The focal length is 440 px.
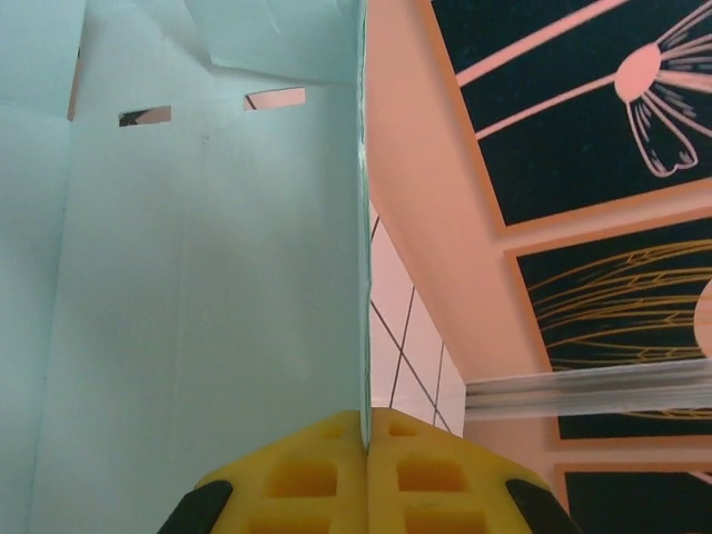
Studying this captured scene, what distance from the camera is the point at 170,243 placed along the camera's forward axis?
5.58 inches

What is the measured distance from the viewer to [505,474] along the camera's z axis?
0.06 meters

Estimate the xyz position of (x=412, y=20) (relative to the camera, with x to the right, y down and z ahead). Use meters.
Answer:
(0.047, -0.209, 0.364)

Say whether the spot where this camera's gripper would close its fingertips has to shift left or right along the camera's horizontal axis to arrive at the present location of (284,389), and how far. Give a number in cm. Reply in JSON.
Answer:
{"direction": "left", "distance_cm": 2.3}

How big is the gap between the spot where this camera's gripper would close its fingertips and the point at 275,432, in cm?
4.1

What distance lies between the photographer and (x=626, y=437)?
1.759ft

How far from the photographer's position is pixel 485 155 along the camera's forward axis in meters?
0.42

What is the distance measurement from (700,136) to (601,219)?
0.10 meters

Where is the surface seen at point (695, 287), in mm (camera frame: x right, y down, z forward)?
(366, 17, 468)

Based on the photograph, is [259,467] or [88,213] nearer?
[259,467]

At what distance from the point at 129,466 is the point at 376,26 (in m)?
0.37

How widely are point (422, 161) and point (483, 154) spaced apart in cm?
6.0

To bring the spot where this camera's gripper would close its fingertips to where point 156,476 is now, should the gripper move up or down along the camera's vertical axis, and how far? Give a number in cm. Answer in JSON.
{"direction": "down", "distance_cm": 2.7}

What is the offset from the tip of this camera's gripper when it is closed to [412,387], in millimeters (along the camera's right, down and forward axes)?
(55, 83, 353)

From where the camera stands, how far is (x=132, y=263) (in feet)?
0.46

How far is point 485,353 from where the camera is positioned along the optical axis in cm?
60.3

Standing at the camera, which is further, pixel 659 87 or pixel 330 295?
pixel 659 87

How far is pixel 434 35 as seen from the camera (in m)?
0.37

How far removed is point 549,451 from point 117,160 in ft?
1.97

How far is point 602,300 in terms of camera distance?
0.51 meters

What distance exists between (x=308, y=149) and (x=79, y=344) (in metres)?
0.09

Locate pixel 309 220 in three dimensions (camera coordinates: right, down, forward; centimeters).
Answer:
(-1.4, -1.6, 13.5)

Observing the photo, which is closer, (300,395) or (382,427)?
(382,427)

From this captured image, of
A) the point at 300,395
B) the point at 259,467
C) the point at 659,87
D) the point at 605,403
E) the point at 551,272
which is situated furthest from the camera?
the point at 605,403

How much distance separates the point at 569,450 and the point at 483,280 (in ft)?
0.82

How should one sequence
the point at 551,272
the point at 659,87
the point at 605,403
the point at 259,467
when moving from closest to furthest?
the point at 259,467
the point at 659,87
the point at 551,272
the point at 605,403

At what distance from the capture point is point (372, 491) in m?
0.06
